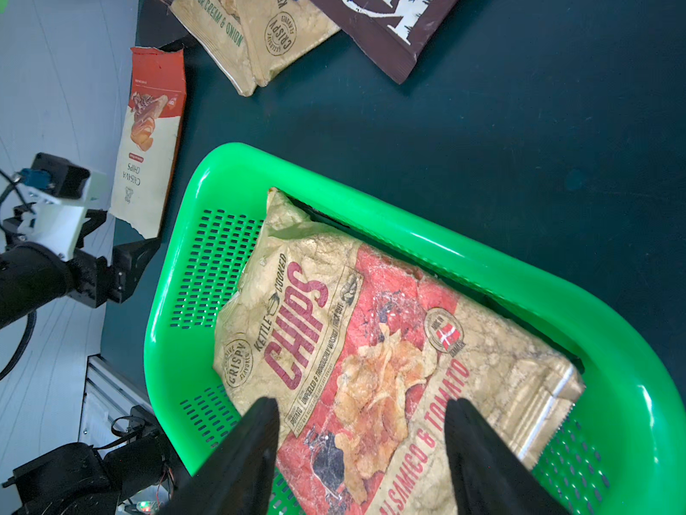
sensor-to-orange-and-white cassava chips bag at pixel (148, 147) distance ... 52 cm
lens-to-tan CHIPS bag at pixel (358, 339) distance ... 23 cm
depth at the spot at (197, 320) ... 33 cm
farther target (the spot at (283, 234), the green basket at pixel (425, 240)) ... the spot at (283, 234)
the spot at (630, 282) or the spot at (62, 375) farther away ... the spot at (62, 375)
